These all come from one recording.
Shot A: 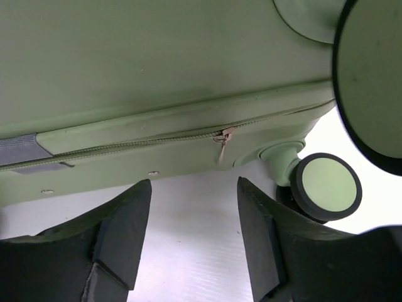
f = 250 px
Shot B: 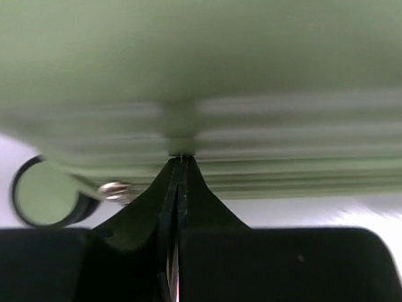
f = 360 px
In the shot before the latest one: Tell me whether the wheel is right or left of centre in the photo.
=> right
